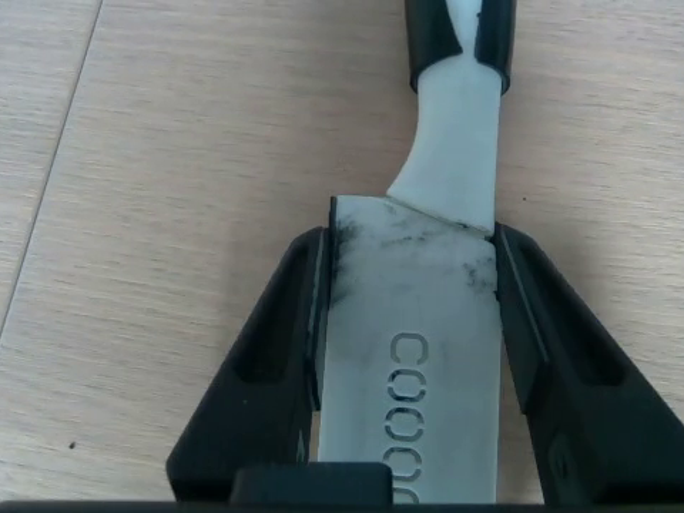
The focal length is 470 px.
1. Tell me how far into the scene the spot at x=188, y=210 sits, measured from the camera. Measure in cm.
Approx. 15.9 centimeters.
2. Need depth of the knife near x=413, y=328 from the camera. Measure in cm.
Approx. 12.8 centimeters.
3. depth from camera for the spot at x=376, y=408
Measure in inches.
Approx. 4.8 inches.
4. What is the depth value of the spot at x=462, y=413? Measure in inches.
Approx. 4.6 inches.
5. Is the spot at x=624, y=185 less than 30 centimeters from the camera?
Yep.
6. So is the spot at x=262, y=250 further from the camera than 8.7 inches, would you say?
Nope.
